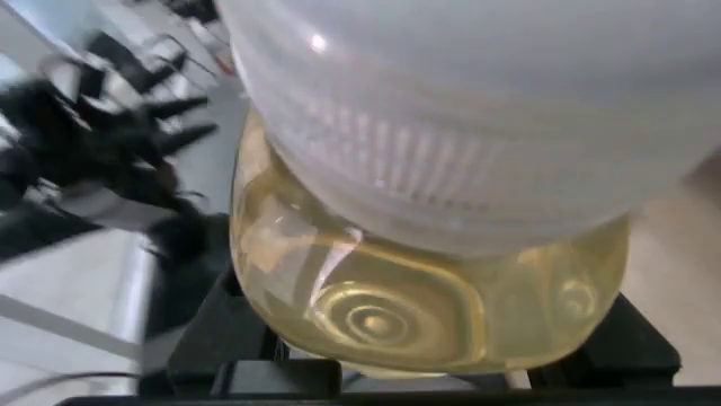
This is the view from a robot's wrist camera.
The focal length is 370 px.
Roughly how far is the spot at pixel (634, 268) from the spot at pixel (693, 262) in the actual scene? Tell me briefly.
It comes to 5.0 cm.
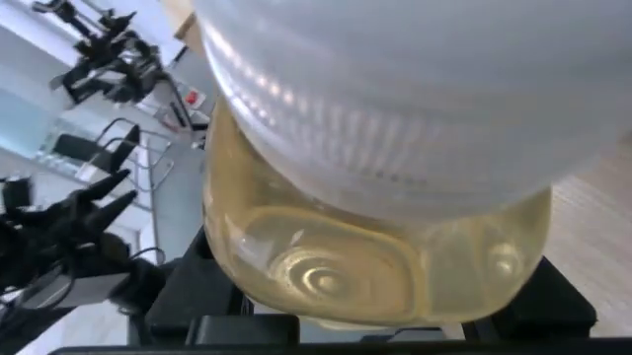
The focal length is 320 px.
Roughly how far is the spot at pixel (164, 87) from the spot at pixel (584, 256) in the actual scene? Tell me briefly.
It comes to 198.3 cm.
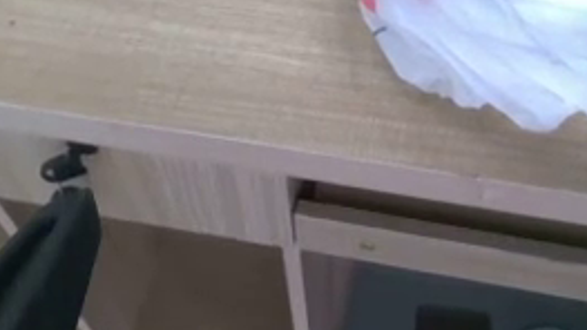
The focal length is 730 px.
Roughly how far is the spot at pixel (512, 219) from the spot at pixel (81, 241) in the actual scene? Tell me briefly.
It comes to 43.8 cm.
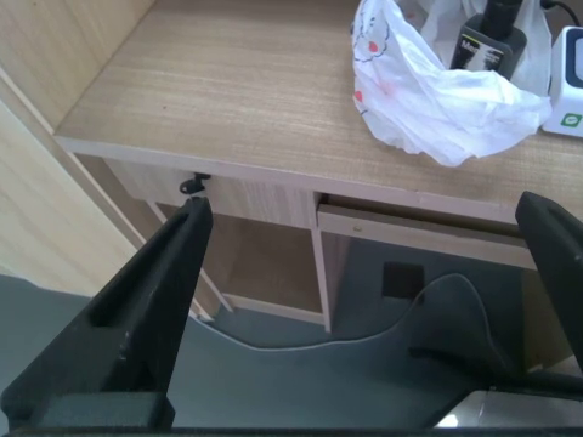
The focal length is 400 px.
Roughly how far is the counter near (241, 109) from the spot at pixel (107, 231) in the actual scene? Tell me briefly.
It comes to 34.7 cm.
